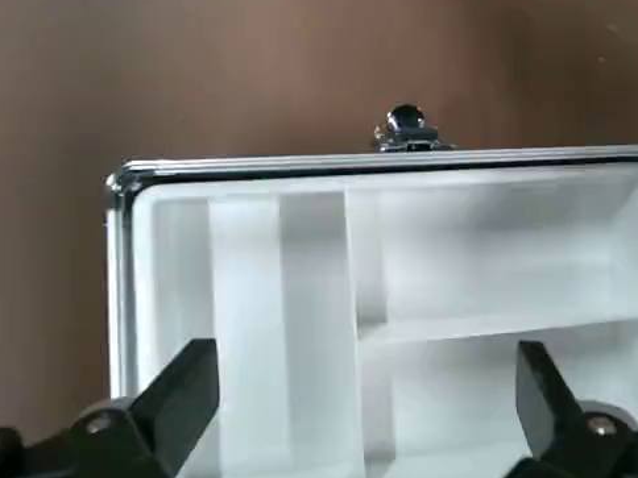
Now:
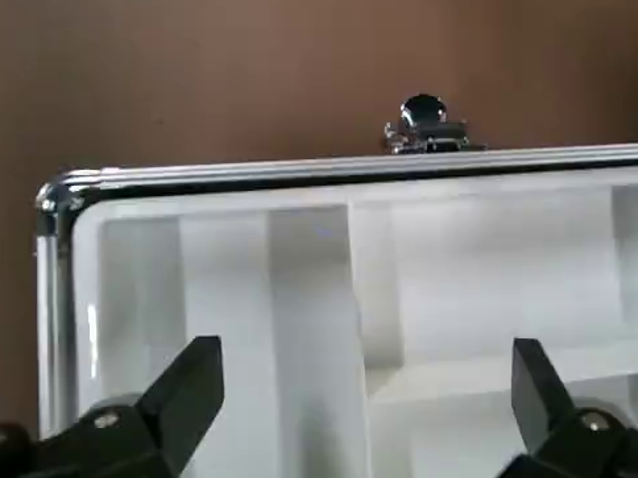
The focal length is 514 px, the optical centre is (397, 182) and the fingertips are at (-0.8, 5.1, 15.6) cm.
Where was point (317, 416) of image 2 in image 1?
[317, 361]
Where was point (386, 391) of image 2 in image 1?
[374, 340]
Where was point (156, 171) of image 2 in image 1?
[196, 162]
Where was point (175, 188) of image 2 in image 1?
[210, 176]
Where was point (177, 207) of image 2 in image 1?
[211, 191]
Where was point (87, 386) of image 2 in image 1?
[144, 338]
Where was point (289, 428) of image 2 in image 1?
[295, 370]
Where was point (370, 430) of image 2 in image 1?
[360, 374]
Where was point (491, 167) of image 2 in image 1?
[457, 164]
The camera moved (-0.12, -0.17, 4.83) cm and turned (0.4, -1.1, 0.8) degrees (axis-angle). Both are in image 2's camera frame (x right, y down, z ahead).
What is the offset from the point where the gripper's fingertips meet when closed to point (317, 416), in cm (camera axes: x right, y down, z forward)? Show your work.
Same point in image 1: (317, 361)
Lens distortion: small
Without the rotation = (317, 361) rotated by (-0.4, 1.1, -0.8) degrees = (329, 366)
Shift in y = 366 - 416 = -50 px
Pixels from centre = 366 - 182 = 184 px
Depth = (focal length × move down - pixels from centre × move ahead) / shift = (514 × (-0.17) - 184 × 4.83) / (-50) = (-87.38 - 888.72) / (-50) = -976.1 / (-50) = 19.5 cm
Right of the camera = (x - centre x) × depth / focal length = (317 - 397) × 19.5 / 514 = -3.0 cm
Down from the camera = (y - centre y) × depth / focal length = (416 - 182) × 19.5 / 514 = 8.9 cm
From the fingertips = (right, down, depth) - fingertips = (-3.0, 8.9, 19.5) - (-0.8, 5.1, 15.6) = (-2.2, 3.8, 3.9) cm
Between the fingers? no
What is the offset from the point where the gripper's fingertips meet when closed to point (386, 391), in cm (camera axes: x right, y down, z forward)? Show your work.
Same point in image 1: (374, 340)
Lens distortion: small
Without the rotation = (374, 340) rotated by (-0.4, 1.1, -0.8) degrees = (386, 344)
Shift in y = 344 - 391 = -47 px
Pixels from centre = 344 - 182 = 162 px
Depth = (focal length × move down - pixels from centre × move ahead) / shift = (514 × (-0.17) - 162 × 4.83) / (-47) = (-87.38 - 782.46) / (-47) = -869.84 / (-47) = 18.5 cm
Right of the camera = (x - centre x) × depth / focal length = (386 - 397) × 18.5 / 514 = -0.4 cm
Down from the camera = (y - centre y) × depth / focal length = (391 - 182) × 18.5 / 514 = 7.5 cm
From the fingertips = (right, down, depth) - fingertips = (-0.4, 7.5, 18.5) - (-0.8, 5.1, 15.6) = (0.4, 2.4, 2.9) cm
Between the fingers? no
